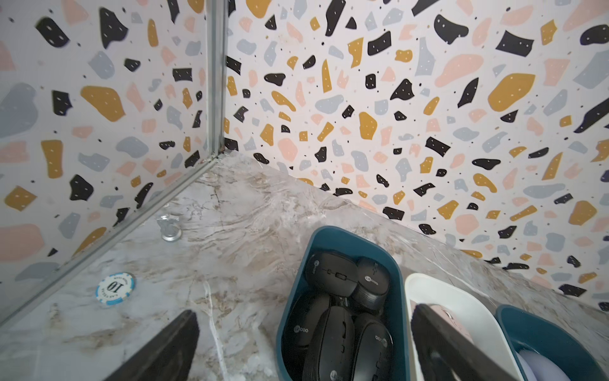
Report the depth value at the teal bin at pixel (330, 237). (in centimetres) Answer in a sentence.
The depth is 40 centimetres.

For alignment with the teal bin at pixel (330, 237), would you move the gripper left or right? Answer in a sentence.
That's right.

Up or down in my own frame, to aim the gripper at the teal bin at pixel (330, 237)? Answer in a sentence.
In the tool frame, pointing straight at the teal bin at pixel (330, 237) requires the gripper to move down.

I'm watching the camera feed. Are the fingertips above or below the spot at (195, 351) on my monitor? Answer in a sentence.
In the picture, the fingertips are above the spot at (195, 351).

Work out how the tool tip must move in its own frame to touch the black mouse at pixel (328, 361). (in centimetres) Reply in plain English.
Looks like 3 centimetres to the right, 17 centimetres down and 7 centimetres forward.

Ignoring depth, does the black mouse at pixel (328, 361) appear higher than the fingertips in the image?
No.

